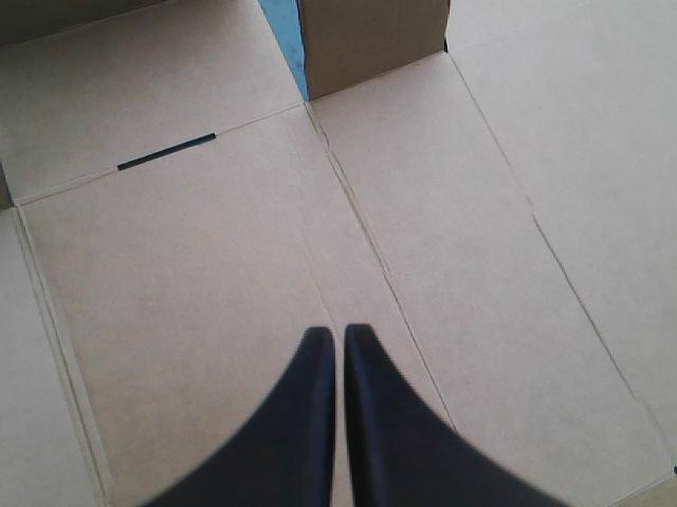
### Taking 7 inches as the threshold, is point (238,352) beyond it from the camera? Return a boolean.
True

### Of the two, point (38,484) and point (406,110), which one is farther back?
Point (406,110) is the farther one.

### How far do you reckon point (238,352) is from point (38,484)?
Somewhere around 4.6 inches.

### Can you tell how far point (461,157) is from the camera?
About 13.5 inches.

